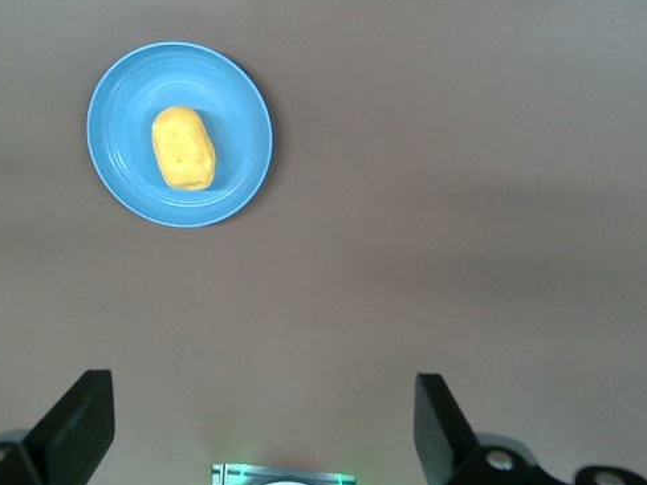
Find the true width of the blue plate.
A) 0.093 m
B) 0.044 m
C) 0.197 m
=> C) 0.197 m
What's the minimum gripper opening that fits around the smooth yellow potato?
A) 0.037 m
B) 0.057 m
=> B) 0.057 m
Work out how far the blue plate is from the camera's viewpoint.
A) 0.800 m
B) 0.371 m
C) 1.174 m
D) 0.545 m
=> D) 0.545 m
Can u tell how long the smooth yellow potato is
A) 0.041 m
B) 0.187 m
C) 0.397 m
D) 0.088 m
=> D) 0.088 m
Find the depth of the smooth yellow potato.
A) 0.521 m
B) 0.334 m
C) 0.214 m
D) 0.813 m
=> A) 0.521 m
